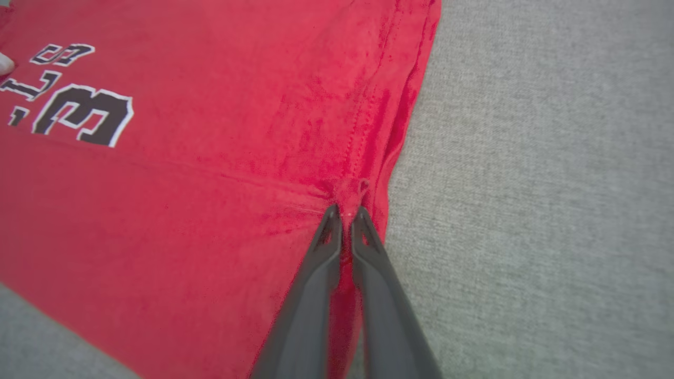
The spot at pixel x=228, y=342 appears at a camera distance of 10 cm.
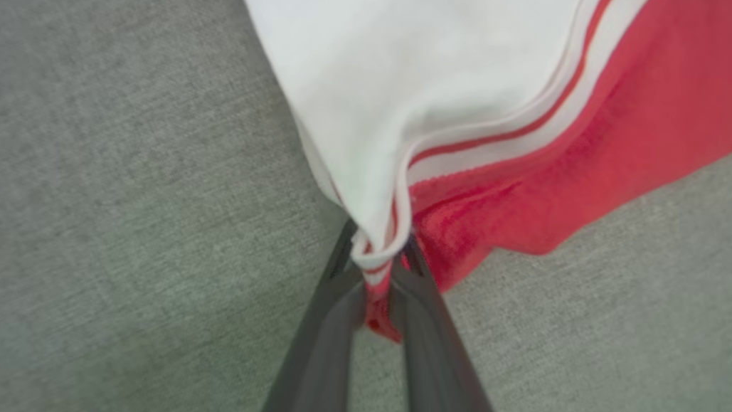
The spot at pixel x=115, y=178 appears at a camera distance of 9 cm.
